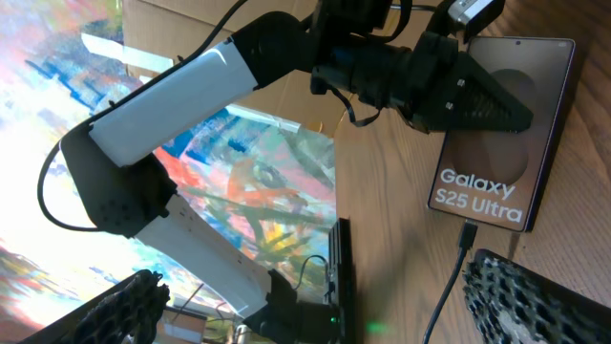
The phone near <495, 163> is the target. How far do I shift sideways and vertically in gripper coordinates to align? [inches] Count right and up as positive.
6.2, -1.1
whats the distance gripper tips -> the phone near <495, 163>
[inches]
8.9
